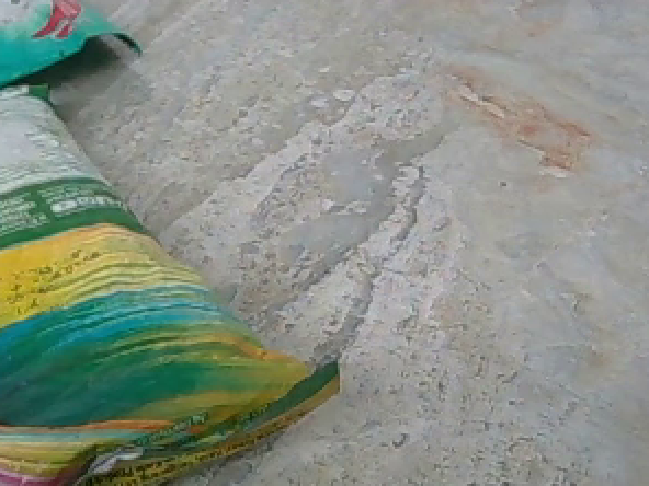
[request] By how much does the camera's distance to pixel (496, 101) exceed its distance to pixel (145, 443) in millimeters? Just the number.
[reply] 104
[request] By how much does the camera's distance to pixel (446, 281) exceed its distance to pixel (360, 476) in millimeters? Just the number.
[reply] 35
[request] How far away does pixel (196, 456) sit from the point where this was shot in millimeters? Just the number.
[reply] 143
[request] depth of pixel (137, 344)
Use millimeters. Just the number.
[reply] 142
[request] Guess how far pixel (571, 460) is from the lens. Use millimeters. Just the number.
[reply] 150
